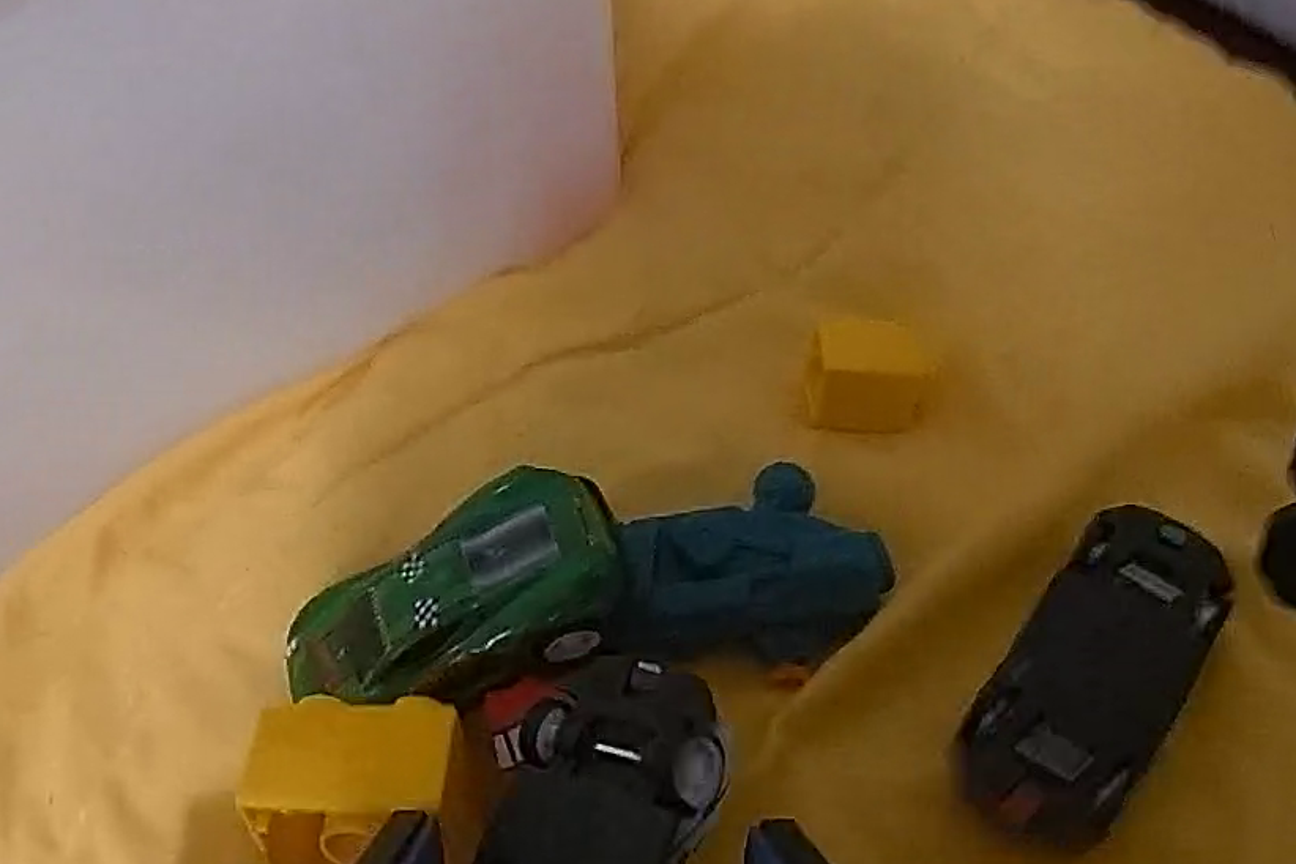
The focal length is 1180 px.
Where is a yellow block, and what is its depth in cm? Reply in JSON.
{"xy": [869, 376], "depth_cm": 20.8}
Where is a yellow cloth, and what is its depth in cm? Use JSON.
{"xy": [877, 104], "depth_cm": 25.5}
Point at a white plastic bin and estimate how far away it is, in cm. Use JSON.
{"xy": [141, 19], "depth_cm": 15.1}
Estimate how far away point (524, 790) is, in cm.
15.5
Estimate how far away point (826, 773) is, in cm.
18.5
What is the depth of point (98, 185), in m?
0.169
